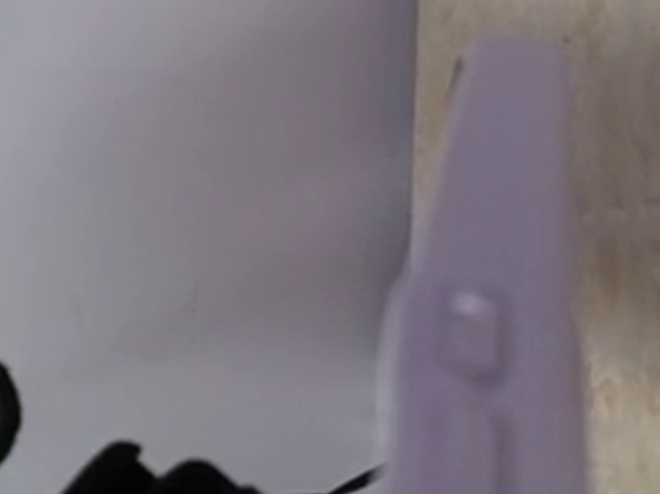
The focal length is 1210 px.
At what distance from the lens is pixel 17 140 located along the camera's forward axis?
780mm

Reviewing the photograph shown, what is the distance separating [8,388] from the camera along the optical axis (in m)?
0.836

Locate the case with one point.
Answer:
(476, 469)

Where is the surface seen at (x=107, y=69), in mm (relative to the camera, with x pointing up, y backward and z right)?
(114, -776, -144)

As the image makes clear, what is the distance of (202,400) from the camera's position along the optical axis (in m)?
0.865

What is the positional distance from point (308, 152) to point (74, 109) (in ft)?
0.518

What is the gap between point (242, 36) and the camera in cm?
78.4

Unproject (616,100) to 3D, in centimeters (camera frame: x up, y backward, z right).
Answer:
(5.7, -45.9, 11.1)

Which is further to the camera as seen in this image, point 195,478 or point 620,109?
point 620,109

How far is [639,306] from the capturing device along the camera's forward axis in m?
0.443

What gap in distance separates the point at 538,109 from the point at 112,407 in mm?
773

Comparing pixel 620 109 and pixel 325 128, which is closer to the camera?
pixel 620 109

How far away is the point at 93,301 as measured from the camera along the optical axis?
0.826m

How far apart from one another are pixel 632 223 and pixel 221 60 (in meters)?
0.402

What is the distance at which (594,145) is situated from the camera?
1.579 feet

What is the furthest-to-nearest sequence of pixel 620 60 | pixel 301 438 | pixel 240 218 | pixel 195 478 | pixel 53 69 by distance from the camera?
pixel 301 438 > pixel 240 218 > pixel 53 69 > pixel 620 60 > pixel 195 478

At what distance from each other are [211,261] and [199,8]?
0.173m

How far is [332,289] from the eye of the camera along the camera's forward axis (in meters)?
0.854
